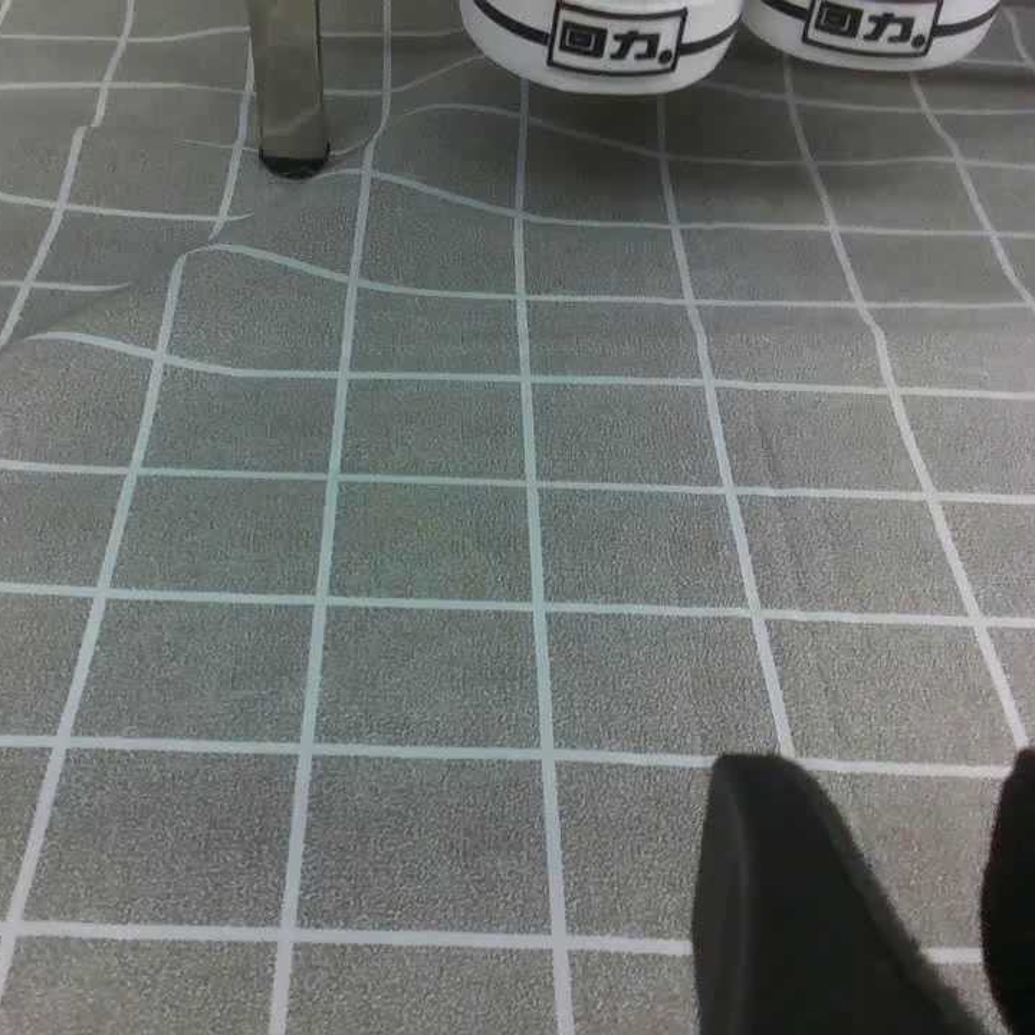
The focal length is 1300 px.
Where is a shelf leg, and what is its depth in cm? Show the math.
Position in the image: (291, 86)
Edges: (253, 90), (323, 86)
Span in pixels = sqrt((323 - 253)^2 + (90 - 86)^2) = 70 px
Real span ≈ 2.3 cm
Depth = focal length * real span / span in pixels = 1300 * 2.3 / 70 = 42.7 cm
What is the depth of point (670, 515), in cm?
31.3
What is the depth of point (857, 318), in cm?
37.0
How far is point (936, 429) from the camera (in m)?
0.337
